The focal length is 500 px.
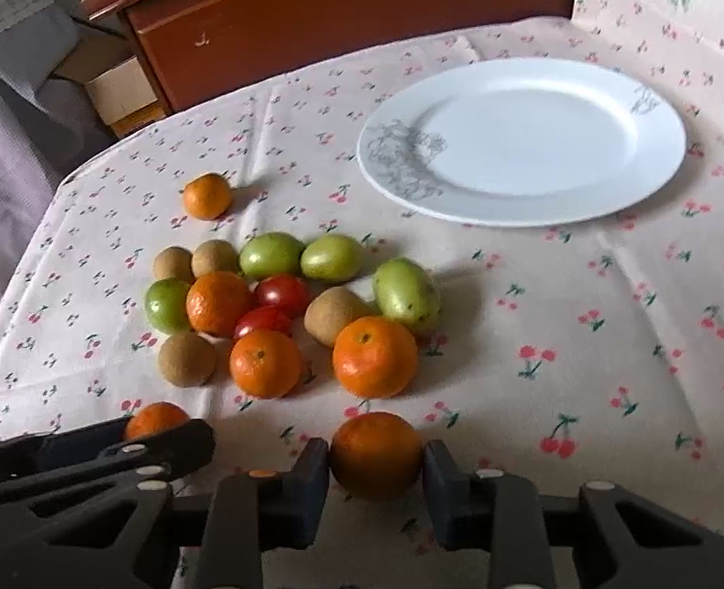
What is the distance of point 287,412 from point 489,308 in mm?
97

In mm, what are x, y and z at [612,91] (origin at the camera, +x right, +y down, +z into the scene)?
(171, -143, 302)

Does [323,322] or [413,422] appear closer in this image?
[413,422]

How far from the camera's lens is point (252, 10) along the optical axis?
420 millimetres

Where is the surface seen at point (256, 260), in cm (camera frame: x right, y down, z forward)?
(-5.4, -1.8, 25.5)

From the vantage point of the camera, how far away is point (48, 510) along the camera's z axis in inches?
3.64

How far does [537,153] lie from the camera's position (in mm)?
282

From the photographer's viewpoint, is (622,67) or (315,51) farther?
(315,51)

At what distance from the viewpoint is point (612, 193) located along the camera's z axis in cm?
23.4

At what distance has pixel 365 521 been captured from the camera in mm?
164

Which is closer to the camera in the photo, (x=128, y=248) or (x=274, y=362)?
(x=274, y=362)

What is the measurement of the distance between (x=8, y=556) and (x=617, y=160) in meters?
0.309

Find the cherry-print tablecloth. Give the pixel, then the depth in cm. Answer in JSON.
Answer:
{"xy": [654, 351], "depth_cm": 17.7}

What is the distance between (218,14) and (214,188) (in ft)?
0.741

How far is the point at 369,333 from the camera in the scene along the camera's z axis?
0.191 metres

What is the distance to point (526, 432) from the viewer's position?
0.171 m

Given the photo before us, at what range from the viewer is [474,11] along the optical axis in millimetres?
432

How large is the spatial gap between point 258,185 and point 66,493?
0.890 ft
